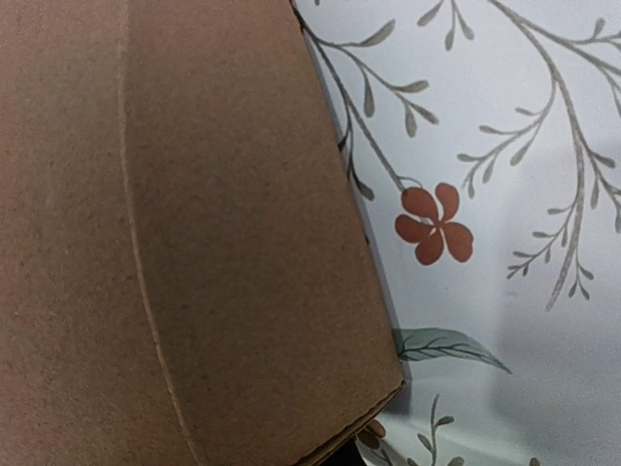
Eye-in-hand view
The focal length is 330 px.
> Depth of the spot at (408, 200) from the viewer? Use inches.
2.7 in
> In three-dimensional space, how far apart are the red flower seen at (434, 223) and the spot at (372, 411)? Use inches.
1.7 in
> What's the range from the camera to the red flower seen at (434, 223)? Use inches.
2.6 in
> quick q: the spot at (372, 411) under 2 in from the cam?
no
